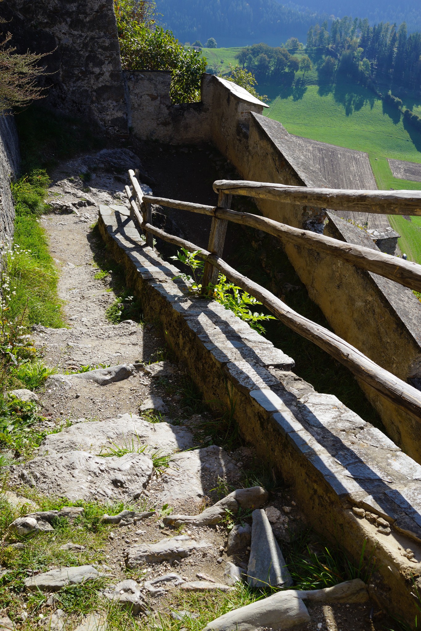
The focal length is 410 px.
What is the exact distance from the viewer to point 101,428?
2445 millimetres

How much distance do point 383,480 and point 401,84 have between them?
78415 millimetres

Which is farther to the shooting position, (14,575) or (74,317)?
(74,317)

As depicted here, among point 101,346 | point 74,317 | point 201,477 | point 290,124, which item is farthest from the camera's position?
point 290,124

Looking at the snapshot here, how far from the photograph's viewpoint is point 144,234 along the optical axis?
250 inches

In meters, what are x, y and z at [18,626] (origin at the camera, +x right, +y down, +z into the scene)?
(-0.65, 1.05, 1.37)

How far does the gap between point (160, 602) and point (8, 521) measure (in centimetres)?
72

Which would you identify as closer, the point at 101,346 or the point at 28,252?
the point at 101,346

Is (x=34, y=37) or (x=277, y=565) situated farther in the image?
(x=34, y=37)

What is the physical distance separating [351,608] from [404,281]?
1.18 meters

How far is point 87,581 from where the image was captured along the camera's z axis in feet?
4.97

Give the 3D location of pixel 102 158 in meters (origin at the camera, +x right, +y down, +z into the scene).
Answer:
(-2.80, -4.05, 10.54)

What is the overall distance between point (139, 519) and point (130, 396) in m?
1.23

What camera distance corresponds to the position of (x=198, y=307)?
11.5 ft

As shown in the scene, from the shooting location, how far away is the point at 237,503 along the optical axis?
1.88 meters

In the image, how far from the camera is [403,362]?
4.08 meters

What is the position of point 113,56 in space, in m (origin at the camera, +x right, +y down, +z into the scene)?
(-2.58, -6.91, 10.85)

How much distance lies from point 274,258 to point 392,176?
38.1 m

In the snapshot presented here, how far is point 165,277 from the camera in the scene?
4398mm

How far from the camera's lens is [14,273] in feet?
16.3

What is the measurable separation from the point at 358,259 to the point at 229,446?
1277 mm

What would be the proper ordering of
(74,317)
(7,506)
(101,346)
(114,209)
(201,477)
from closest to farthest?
(7,506) < (201,477) < (101,346) < (74,317) < (114,209)

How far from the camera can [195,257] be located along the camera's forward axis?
5816 millimetres
